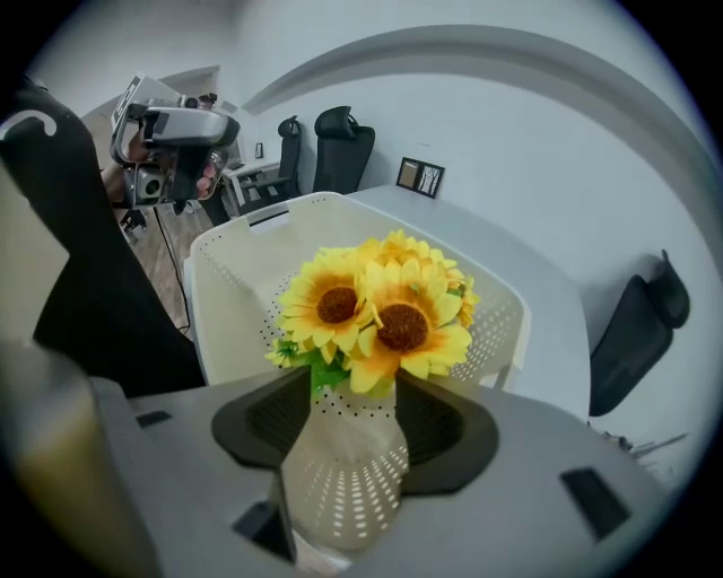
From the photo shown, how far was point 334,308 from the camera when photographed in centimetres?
11.0

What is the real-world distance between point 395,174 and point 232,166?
1703 millimetres

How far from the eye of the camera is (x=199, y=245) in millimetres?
182

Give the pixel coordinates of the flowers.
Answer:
(380, 317)

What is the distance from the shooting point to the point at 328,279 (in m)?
0.117

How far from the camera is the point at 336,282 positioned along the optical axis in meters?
0.117

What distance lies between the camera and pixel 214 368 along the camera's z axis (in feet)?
0.326

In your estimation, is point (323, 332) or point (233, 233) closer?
point (323, 332)

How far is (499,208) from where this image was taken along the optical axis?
0.528 meters

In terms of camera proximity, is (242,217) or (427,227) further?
(427,227)

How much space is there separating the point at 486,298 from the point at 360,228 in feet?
0.656

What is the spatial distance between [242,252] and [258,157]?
225.2cm

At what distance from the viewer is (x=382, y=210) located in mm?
565

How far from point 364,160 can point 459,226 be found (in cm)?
52.2

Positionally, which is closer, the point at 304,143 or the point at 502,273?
the point at 502,273

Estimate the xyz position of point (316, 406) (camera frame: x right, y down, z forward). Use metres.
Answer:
(-0.047, 0.145, 0.180)

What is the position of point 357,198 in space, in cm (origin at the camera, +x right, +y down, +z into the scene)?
(0.8, -36.5, 64.9)

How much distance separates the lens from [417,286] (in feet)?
0.339
